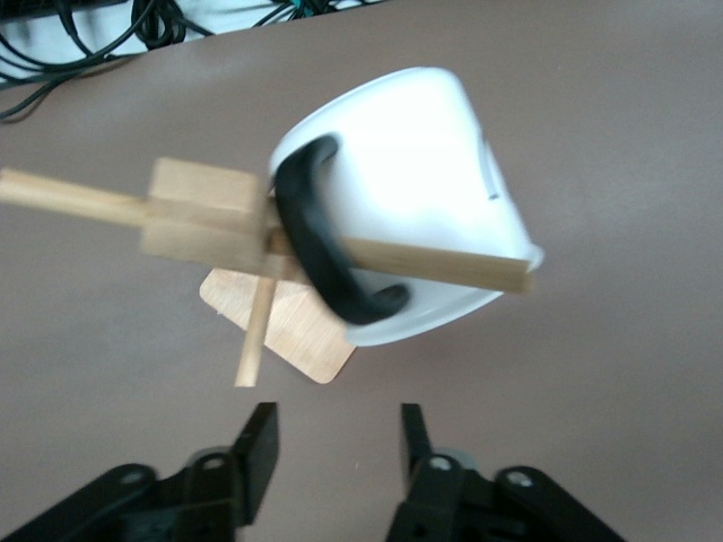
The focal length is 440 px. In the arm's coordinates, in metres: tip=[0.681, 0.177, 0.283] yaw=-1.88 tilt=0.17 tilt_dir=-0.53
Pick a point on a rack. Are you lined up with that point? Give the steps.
Rack: pixel (202, 210)
Where the gripper would land: (345, 359)
Gap right in the picture ≈ -0.031 m
Gap up in the picture ≈ 0.075 m
Picture right, in the arm's axes = (cos(yaw), sin(yaw)) = (cos(-1.88), sin(-1.88)) = (-0.304, -0.953)
Picture up, in the arm's axes = (-sin(yaw), cos(yaw)) = (0.953, -0.304)
Move = gap right × picture right + gap up × picture up = -0.031 × (-0.304, -0.953) + 0.075 × (0.953, -0.304) = (0.081, 0.007) m
Goal = tip + move = (0.681, 0.177) + (0.081, 0.007) = (0.762, 0.184) m
Distance to move = √(0.081² + 0.007²) = 0.081 m
Lined up (within 0.02 m)? 0.081 ≥ 0.02, so no
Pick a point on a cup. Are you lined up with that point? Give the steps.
Cup: pixel (429, 147)
Where the gripper would land: (345, 359)
Gap right in the picture ≈ 0.036 m
Gap up in the picture ≈ 0.109 m
Picture right, in the arm's axes = (cos(yaw), sin(yaw)) = (cos(-1.88), sin(-1.88)) = (-0.304, -0.953)
Picture up, in the arm's axes = (-sin(yaw), cos(yaw)) = (0.953, -0.304)
Move = gap right × picture right + gap up × picture up = 0.036 × (-0.304, -0.953) + 0.109 × (0.953, -0.304) = (0.093, -0.067) m
Goal = tip + move = (0.681, 0.177) + (0.093, -0.067) = (0.774, 0.110) m
Distance to move = √(0.093² + (-0.067)²) = 0.115 m
Lined up (within 0.02 m)? 0.115 ≥ 0.02, so no
